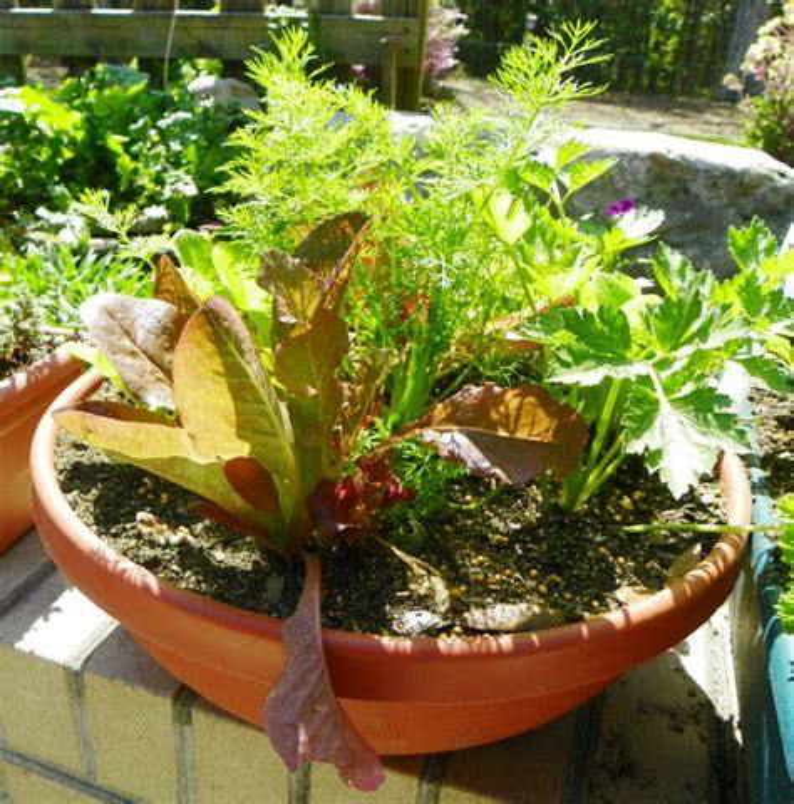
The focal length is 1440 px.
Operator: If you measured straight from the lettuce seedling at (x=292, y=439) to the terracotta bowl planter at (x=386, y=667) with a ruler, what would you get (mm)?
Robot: 146 mm
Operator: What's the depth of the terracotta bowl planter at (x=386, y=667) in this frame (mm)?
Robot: 765 mm
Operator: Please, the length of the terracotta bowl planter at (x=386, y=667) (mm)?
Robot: 352 mm
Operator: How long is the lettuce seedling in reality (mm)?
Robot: 317 mm
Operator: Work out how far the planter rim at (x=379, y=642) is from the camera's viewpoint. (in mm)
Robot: 767 mm
